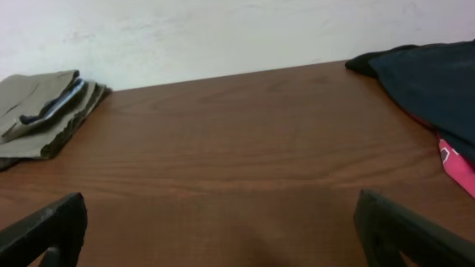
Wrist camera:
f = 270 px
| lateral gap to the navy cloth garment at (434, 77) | 30.1 cm right |
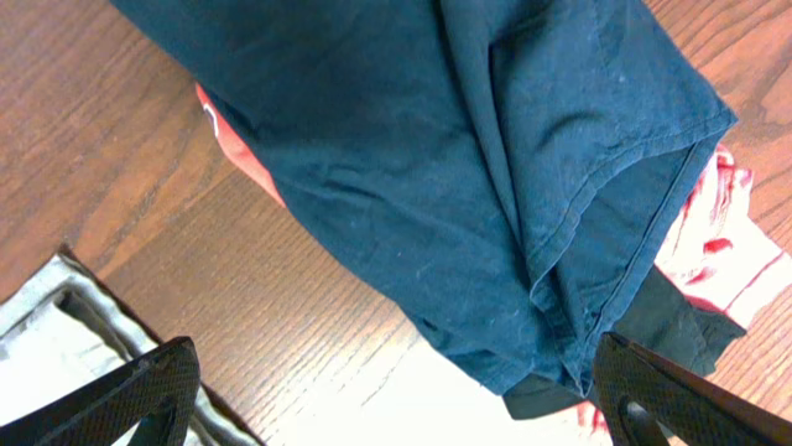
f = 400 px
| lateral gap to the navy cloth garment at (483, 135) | 4.8 cm right |
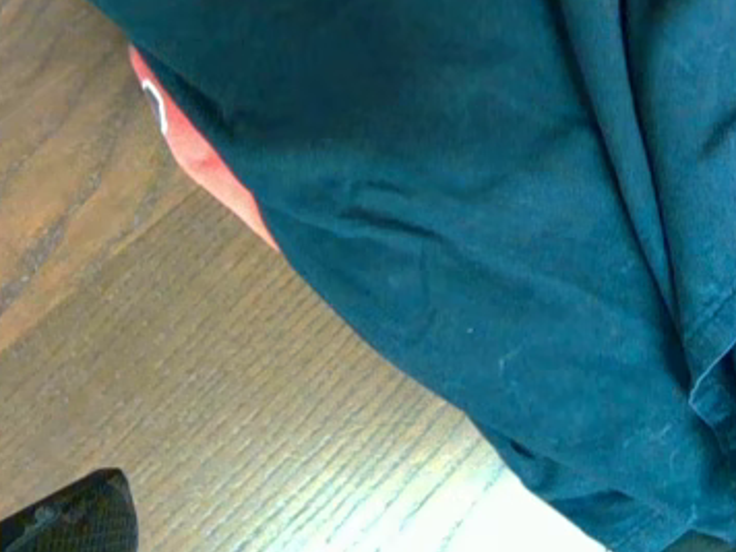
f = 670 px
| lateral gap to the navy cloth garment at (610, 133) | 4.8 cm right |
